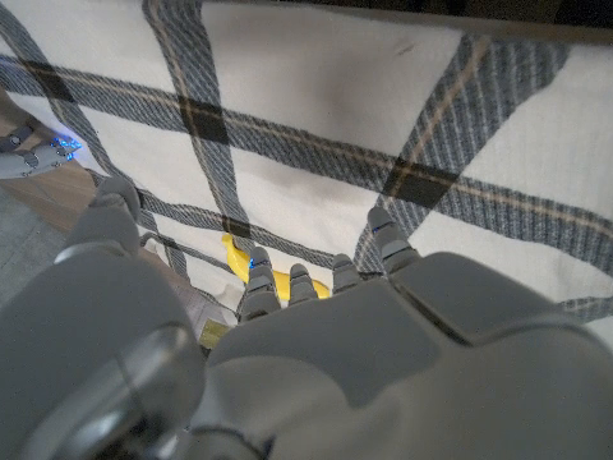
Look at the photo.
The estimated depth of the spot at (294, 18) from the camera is six inches.
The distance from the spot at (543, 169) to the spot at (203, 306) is thirty-two inches.
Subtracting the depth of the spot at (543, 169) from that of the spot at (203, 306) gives twenty-five inches.
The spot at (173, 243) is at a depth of twenty inches.
